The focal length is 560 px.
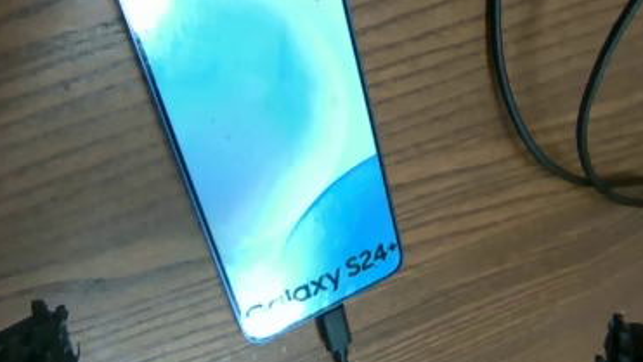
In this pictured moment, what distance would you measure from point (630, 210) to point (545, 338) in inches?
3.55

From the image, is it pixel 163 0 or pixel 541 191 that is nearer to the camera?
pixel 163 0

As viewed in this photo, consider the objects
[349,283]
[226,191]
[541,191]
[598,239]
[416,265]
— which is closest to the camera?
[226,191]

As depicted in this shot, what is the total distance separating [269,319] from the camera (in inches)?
9.01

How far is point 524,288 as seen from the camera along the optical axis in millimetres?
303

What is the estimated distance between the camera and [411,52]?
0.753 ft

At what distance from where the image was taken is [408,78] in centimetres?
23.3

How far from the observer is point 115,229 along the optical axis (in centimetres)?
20.1

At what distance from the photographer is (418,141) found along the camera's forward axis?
0.802 feet

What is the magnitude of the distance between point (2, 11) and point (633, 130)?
0.303 meters

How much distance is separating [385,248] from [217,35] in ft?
0.372

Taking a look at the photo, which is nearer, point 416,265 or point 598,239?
point 416,265

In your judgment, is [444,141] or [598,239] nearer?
[444,141]

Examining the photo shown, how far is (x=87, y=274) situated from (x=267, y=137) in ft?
0.259

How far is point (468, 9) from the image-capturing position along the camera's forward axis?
23.5 centimetres

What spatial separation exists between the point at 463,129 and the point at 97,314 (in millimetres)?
167

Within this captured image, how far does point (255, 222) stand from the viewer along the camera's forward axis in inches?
8.40

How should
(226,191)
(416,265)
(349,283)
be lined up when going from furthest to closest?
(416,265) → (349,283) → (226,191)

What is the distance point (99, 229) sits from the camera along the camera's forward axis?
0.198 m

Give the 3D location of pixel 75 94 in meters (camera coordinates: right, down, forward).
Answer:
(-0.079, -0.028, 0.182)

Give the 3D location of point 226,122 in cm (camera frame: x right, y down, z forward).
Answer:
(-3.3, -2.1, 19.7)

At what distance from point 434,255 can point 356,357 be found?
6.0cm

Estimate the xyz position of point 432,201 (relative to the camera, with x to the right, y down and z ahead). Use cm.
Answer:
(5.1, 0.9, 25.8)
